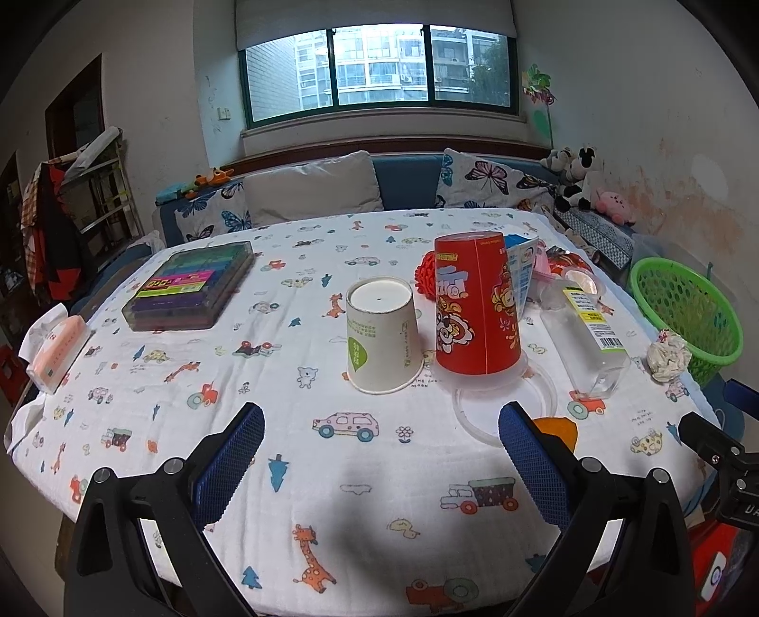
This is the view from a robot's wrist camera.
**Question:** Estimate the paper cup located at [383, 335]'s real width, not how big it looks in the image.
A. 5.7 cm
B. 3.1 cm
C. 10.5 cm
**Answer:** A.

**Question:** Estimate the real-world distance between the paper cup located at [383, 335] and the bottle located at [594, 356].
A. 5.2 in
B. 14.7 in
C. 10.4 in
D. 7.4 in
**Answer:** D.

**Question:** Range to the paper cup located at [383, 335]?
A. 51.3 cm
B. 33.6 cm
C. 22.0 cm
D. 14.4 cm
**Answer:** C.

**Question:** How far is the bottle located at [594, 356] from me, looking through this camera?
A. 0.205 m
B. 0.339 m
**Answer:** A.

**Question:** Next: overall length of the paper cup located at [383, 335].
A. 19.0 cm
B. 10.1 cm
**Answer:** B.

